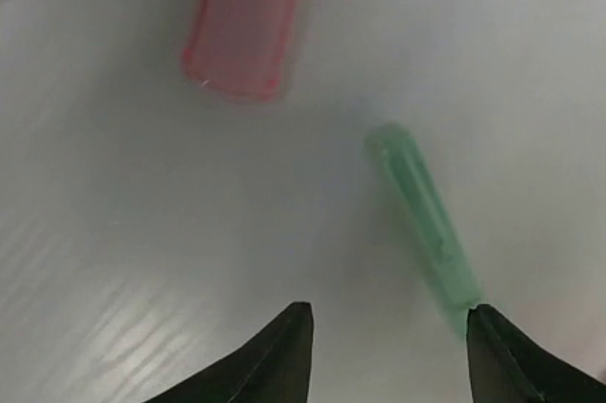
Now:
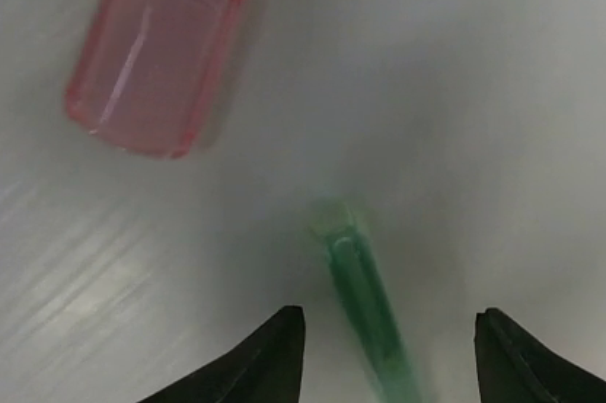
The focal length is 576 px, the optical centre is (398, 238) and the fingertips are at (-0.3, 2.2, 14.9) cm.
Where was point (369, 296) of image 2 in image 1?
[420, 192]
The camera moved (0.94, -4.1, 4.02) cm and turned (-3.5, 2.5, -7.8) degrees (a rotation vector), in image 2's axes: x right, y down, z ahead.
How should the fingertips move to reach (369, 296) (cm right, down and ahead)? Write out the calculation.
Match in image 1: (420, 192)
Lens distortion: small
Corrected for the turn = (420, 192) rotated by (3.5, -2.5, 7.8) degrees = (403, 158)
Disparity in y = 158 - 296 = -138 px
Pixels from centre = 158 - 238 = -80 px
Depth = (focal length · move down - pixels from centre · move ahead) / disparity = (576 · (-4.1) - (-80) · 4.02) / (-138) = (-2361.6 - (-321.6)) / (-138) = -2040 / (-138) = 14.8 cm
Right of the camera = (x - centre x) · depth / focal length = (369 - 398) · 14.8 / 576 = -0.7 cm
Down from the camera = (y - centre y) · depth / focal length = (296 - 238) · 14.8 / 576 = 1.5 cm
From the fingertips = (right, down, depth) - fingertips = (-0.7, 1.5, 14.8) - (-0.3, 2.2, 14.9) = (-0.4, -0.7, -0.1) cm
Between the fingers? yes
